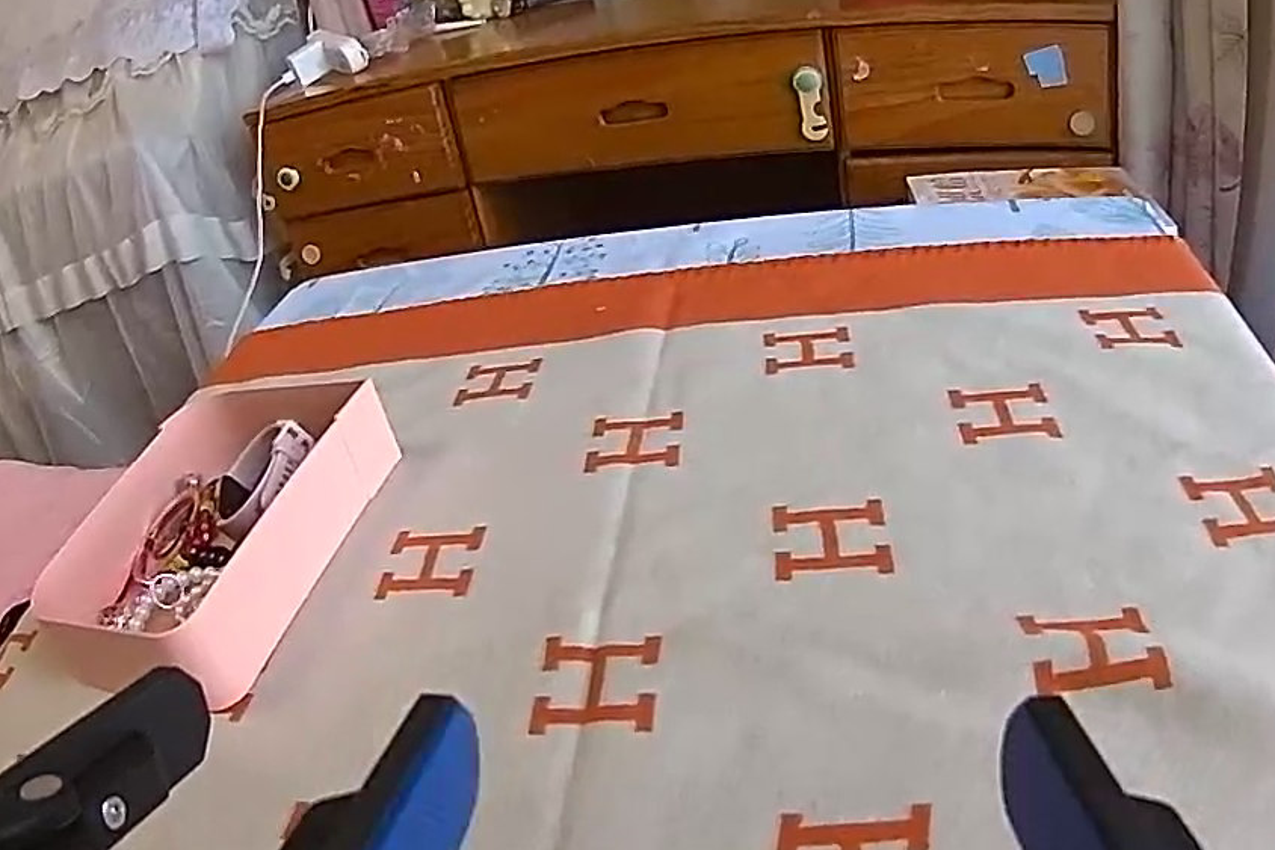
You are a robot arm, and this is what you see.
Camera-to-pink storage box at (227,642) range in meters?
0.327 m.
